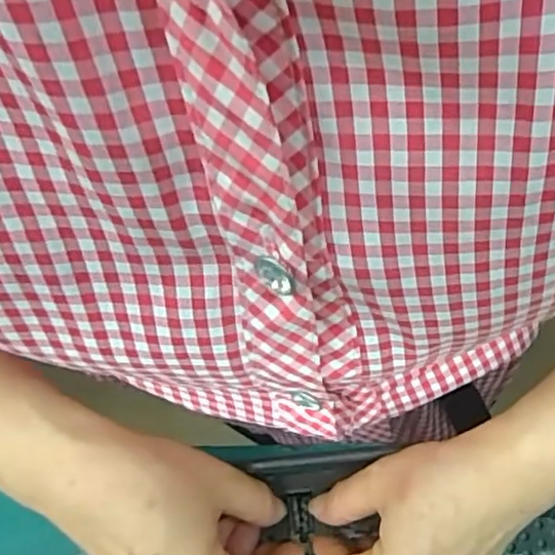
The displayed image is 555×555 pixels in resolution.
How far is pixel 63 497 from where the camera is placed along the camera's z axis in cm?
26.8

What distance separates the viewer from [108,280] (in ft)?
0.62

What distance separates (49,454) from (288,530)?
0.13m

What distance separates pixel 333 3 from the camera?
0.425 feet

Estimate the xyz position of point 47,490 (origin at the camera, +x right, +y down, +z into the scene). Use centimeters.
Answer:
(-8.7, 8.4, 26.8)

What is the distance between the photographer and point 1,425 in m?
0.27

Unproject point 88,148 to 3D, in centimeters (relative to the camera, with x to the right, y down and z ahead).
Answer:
(-3.8, -2.6, 15.5)

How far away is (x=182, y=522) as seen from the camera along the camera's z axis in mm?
269

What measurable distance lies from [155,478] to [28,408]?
54 millimetres

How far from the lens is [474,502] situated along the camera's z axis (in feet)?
0.84

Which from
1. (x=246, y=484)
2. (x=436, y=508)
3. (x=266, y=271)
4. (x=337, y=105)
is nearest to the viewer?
(x=337, y=105)

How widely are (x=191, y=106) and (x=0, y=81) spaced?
1.49 inches

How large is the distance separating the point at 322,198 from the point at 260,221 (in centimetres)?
1.6

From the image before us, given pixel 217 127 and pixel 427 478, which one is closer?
pixel 217 127

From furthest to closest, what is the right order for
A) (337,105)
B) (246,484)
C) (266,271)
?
(246,484)
(266,271)
(337,105)

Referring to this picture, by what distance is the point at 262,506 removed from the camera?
312 mm

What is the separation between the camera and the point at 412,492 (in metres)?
0.27

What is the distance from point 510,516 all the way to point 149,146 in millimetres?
207

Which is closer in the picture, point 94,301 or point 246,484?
point 94,301

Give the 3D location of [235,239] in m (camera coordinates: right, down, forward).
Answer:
(-0.009, -0.009, 0.170)

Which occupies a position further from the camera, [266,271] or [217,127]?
[266,271]

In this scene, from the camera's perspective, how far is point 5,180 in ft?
0.56

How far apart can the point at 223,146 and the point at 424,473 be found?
0.591 ft
